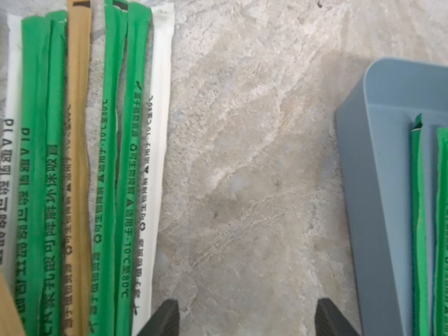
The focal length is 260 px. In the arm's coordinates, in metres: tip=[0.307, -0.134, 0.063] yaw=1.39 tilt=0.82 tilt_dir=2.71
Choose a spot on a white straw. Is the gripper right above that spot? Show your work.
White straw: at (164, 13)
Spot straight below the gripper: (227, 289)
Error right in the image ≈ -0.049 m
Error up in the image ≈ 0.163 m
Image right, in the arm's axes = (cos(yaw), sin(yaw)) = (cos(1.39), sin(1.39)) = (0.180, 0.984)
Image up, in the arm's axes = (-sin(yaw), cos(yaw)) = (-0.984, 0.180)
Move = error right × image right + error up × image up = -0.049 × (0.180, 0.984) + 0.163 × (-0.984, 0.180) = (-0.169, -0.019) m
Goal = tip + move = (0.307, -0.134) + (-0.169, -0.019) = (0.138, -0.153) m
Distance to move = √((-0.169)² + (-0.019)²) = 0.170 m
Lined up (within 0.02 m)? 0.170 ≥ 0.02, so no
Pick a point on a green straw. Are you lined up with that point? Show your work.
Green straw: at (141, 13)
Spot straight below the gripper: (227, 289)
Error right in the image ≈ -0.063 m
Error up in the image ≈ 0.158 m
Image right, in the arm's axes = (cos(yaw), sin(yaw)) = (cos(1.39), sin(1.39)) = (0.180, 0.984)
Image up, in the arm's axes = (-sin(yaw), cos(yaw)) = (-0.984, 0.180)
Move = error right × image right + error up × image up = -0.063 × (0.180, 0.984) + 0.158 × (-0.984, 0.180) = (-0.167, -0.034) m
Goal = tip + move = (0.307, -0.134) + (-0.167, -0.034) = (0.140, -0.168) m
Distance to move = √((-0.167)² + (-0.034)²) = 0.170 m
Lined up (within 0.02 m)? 0.170 ≥ 0.02, so no
